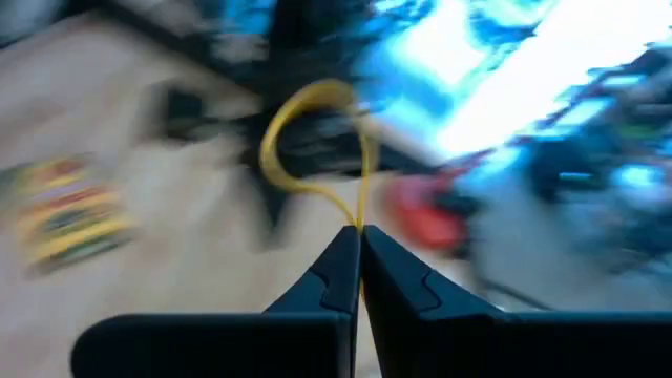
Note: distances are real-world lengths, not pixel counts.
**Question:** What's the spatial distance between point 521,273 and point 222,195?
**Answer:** It's about 234.4 cm.

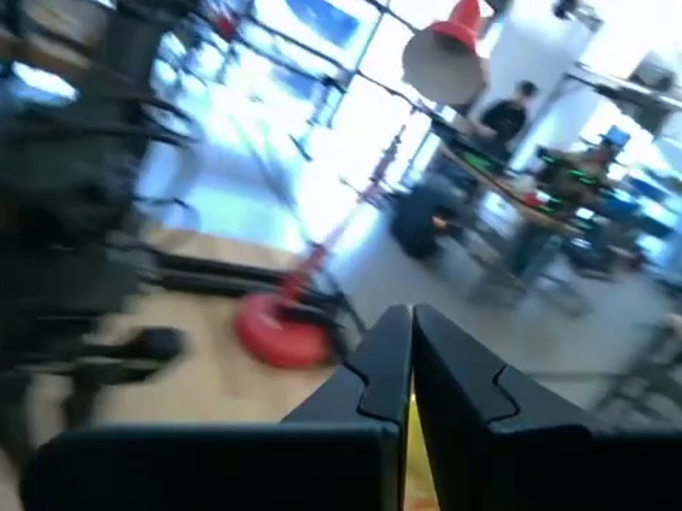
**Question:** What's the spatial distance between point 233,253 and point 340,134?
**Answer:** It's about 385.7 cm.

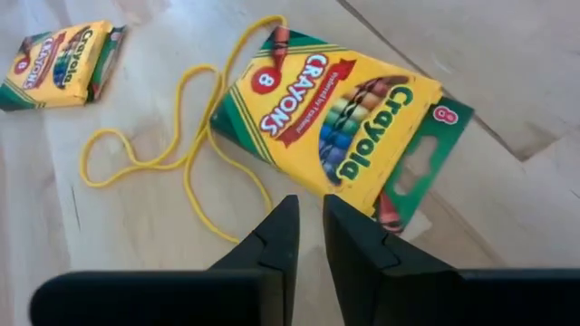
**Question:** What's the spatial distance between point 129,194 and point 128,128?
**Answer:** It's about 4.8 cm.

